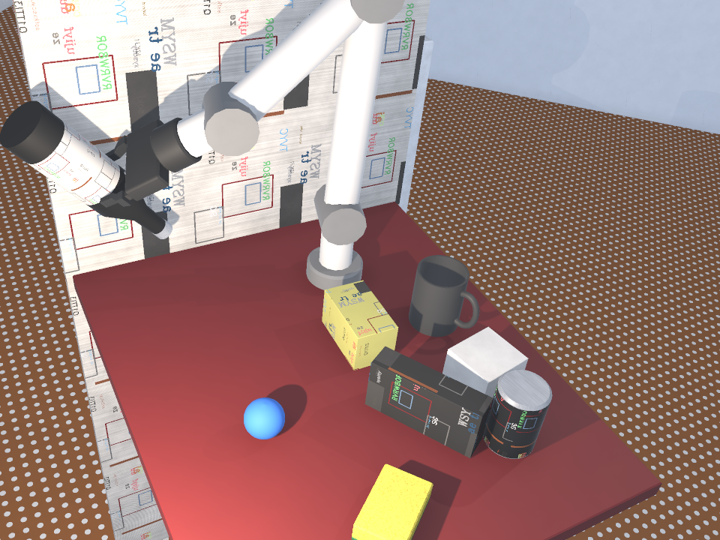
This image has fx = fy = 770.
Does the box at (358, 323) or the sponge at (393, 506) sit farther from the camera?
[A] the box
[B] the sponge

A

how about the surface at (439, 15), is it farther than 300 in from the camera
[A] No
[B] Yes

A

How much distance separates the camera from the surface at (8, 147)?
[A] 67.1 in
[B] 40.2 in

B

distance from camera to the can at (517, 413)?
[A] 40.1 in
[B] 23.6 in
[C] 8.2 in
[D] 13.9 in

A

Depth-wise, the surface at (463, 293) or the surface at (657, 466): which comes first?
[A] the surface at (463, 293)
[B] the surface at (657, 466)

A

